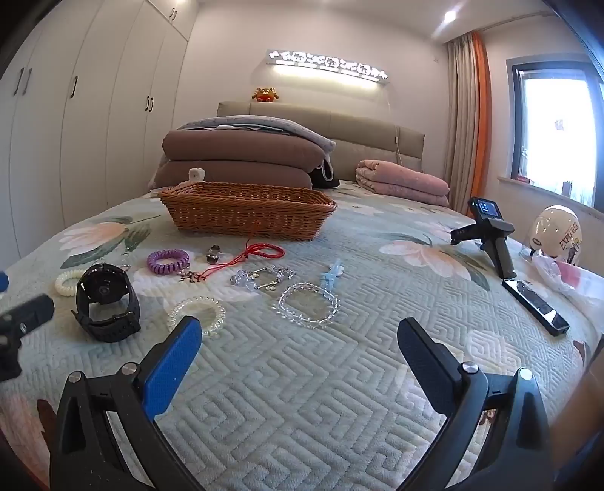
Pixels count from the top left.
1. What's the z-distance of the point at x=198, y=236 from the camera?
About 13 inches from the camera.
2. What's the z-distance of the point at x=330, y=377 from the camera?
About 5 inches from the camera.
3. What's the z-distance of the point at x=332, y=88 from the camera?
About 69 inches from the camera.
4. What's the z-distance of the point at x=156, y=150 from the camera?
About 63 inches from the camera.
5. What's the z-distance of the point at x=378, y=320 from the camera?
About 8 inches from the camera.
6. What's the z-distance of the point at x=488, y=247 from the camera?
About 16 inches from the camera.
